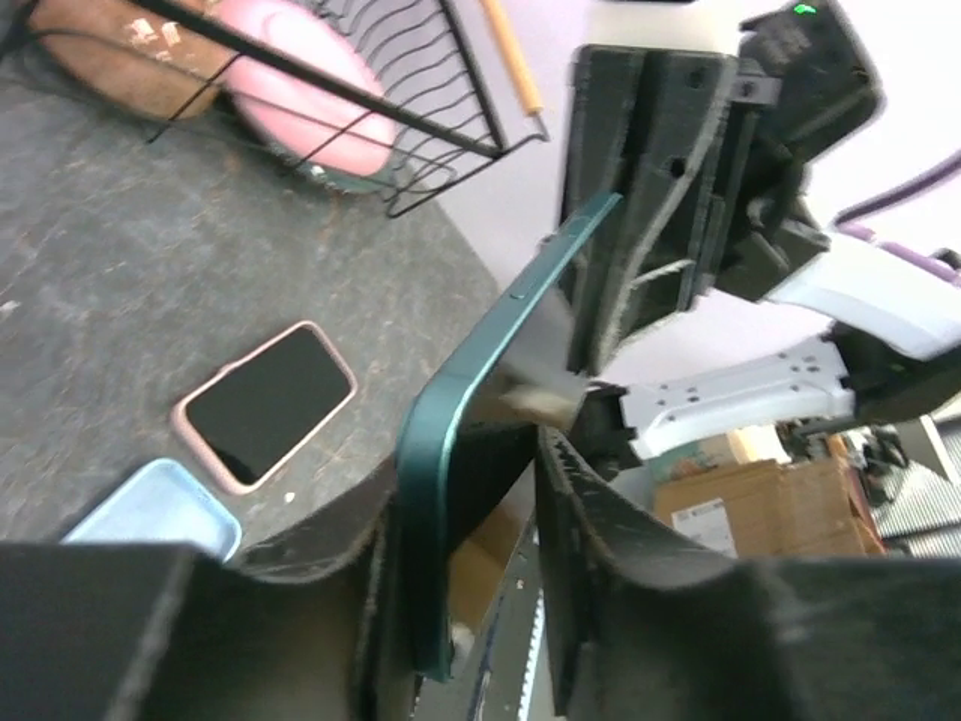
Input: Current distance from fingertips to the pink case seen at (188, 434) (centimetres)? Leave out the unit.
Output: 29.4
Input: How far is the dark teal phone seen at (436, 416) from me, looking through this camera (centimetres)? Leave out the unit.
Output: 9.6
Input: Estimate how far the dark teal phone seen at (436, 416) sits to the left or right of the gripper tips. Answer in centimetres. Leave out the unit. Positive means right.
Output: -0.7
